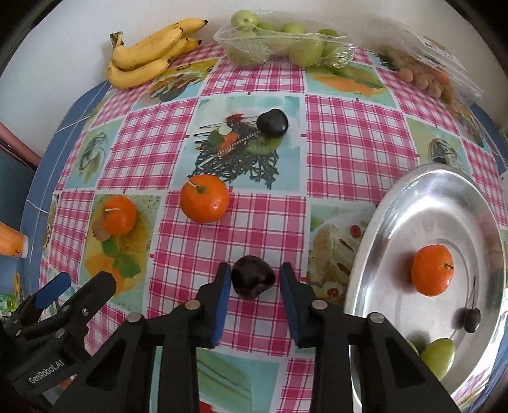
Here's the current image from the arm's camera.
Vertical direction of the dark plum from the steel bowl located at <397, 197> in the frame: down
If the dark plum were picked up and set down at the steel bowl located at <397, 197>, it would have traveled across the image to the right.
